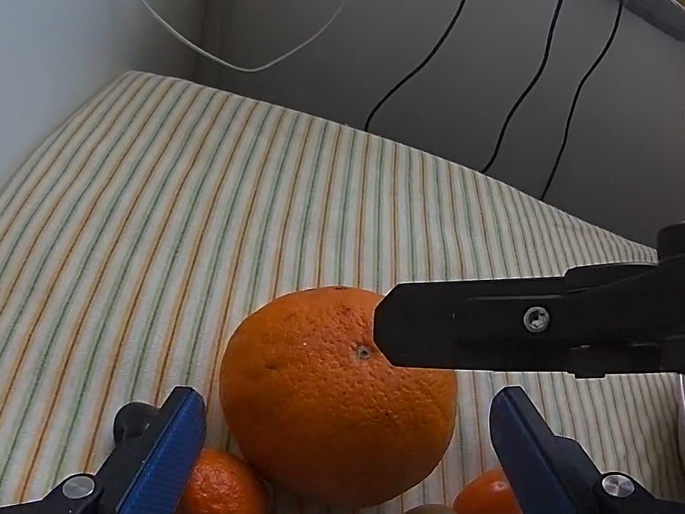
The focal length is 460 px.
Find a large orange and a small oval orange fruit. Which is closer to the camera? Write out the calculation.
Large orange: at (338, 395), depth ≈ 11.7 cm
Small oval orange fruit: at (488, 500), depth ≈ 14.4 cm
Compare the depths: 11.7 < 14.4
Closer to the camera: large orange
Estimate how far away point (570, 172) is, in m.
0.478
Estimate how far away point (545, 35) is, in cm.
35.7
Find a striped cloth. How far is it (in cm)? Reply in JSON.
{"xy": [176, 221], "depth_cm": 19.8}
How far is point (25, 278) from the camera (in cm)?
15.4
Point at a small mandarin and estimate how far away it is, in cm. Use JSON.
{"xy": [219, 512], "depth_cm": 10.2}
